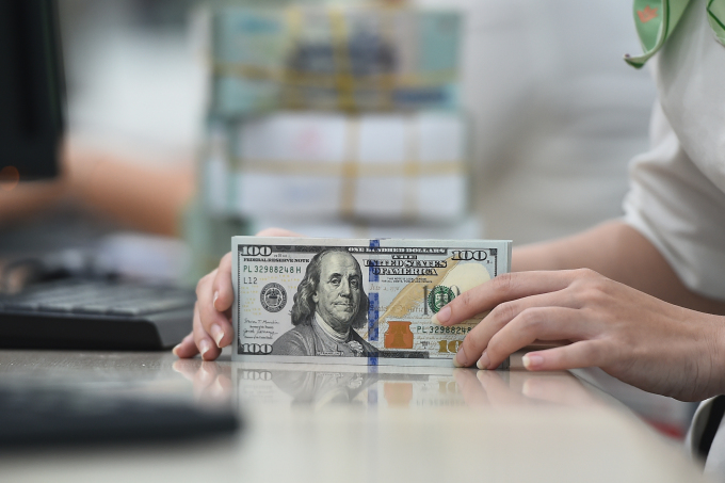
1. Checking: how far is the banded bundle of cash at 355,299 from my camera right now?
Somewhere near 23.0 in.
2. the depth at the surface at 71,338?
About 24.1 in from the camera.
3. Does the gap between the lens and the surface at 356,271 exceed 10 in? Return a boolean.
true
4. What depth would a depth sensor at the camera report for the surface at 294,354?
About 22.9 in from the camera.
5. How far from the camera would you say the surface at 401,335 is?
Somewhere near 22.8 in.
